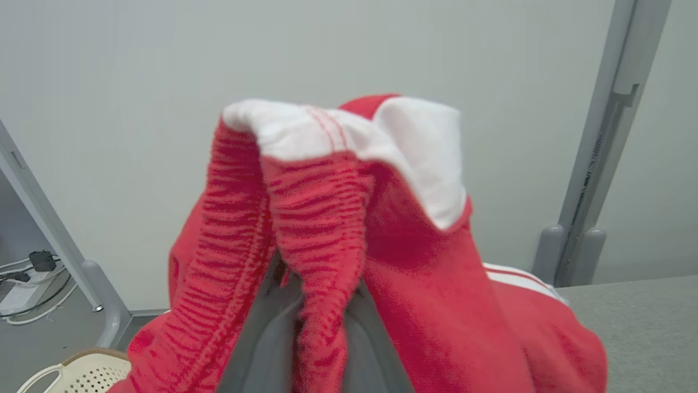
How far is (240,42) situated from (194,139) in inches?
6.91

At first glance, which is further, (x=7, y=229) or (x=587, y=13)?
(x=7, y=229)

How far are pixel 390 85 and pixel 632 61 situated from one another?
0.353m

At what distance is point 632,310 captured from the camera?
0.381 meters

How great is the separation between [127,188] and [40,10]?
0.963ft

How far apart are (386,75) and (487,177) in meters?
0.261

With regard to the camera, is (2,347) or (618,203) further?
(2,347)

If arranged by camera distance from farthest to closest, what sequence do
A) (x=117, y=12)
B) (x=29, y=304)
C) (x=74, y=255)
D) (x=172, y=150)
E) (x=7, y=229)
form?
(x=7, y=229) → (x=29, y=304) → (x=74, y=255) → (x=172, y=150) → (x=117, y=12)

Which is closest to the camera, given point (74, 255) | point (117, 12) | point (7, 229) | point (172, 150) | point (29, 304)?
point (117, 12)

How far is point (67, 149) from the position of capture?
1.898 feet

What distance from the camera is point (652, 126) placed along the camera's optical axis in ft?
1.973

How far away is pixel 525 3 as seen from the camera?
519 mm

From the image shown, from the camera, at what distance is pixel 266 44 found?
521 mm

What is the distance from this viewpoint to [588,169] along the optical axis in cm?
65.6

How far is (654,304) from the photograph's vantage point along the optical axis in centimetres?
38.6

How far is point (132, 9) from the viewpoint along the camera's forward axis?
0.481 meters

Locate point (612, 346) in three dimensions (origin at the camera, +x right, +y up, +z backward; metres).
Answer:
(0.247, -0.141, -0.344)

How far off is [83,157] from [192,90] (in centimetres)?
24.0

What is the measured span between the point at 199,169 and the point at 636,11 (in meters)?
0.695

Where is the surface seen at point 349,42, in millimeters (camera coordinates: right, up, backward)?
(0, 220, -529)

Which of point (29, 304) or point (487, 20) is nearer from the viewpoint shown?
point (487, 20)

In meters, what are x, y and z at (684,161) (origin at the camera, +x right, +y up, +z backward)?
(0.562, 0.058, -0.630)

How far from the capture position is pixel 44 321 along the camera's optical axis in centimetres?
84.7
